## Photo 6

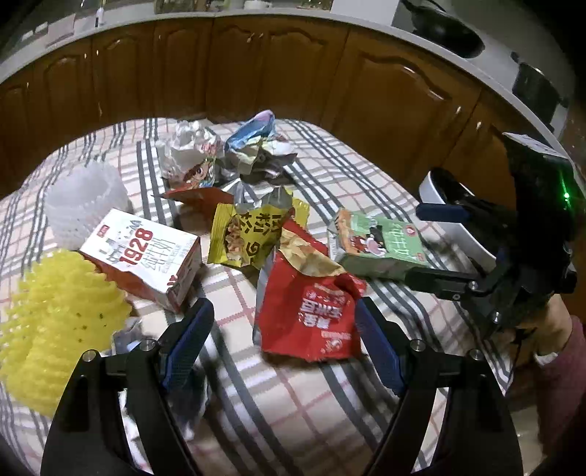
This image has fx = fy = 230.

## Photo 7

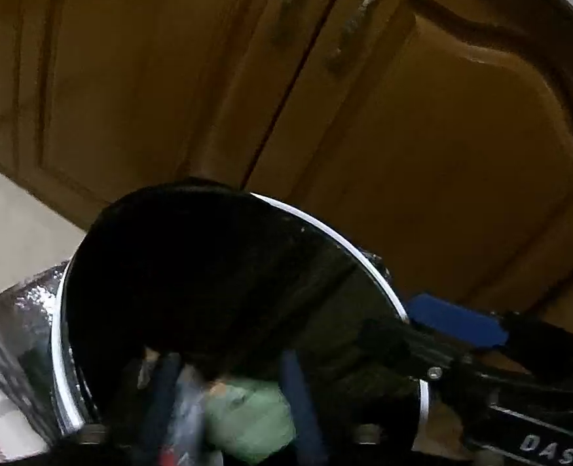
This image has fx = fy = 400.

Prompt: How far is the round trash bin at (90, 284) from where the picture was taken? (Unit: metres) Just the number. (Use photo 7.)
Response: 0.169

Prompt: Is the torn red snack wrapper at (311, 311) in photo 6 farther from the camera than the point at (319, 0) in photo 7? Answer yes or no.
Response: no

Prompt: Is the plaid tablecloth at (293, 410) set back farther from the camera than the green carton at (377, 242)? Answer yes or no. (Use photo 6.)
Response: no

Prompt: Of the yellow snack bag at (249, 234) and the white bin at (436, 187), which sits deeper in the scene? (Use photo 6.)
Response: white bin

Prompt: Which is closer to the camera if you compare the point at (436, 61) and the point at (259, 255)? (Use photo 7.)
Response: point at (259, 255)

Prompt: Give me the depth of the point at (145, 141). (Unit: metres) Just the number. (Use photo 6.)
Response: 0.241

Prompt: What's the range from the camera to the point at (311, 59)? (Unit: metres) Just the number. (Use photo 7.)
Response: 0.428

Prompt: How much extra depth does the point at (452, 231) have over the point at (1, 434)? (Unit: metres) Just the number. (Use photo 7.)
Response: 0.386

